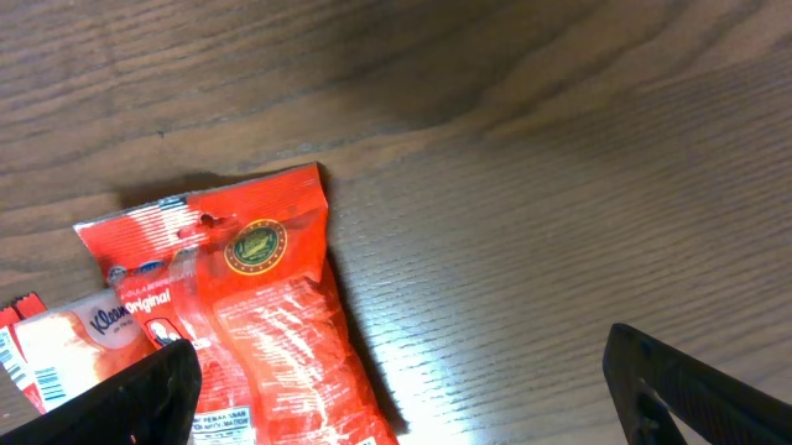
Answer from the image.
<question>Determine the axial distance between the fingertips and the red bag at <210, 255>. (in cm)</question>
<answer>8.6 cm</answer>
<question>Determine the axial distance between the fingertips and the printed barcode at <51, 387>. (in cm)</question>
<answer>4.5 cm</answer>
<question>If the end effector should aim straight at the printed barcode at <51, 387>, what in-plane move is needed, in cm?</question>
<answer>13.8 cm to the left, 5.7 cm down</answer>
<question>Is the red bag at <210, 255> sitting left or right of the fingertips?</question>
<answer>Left</answer>
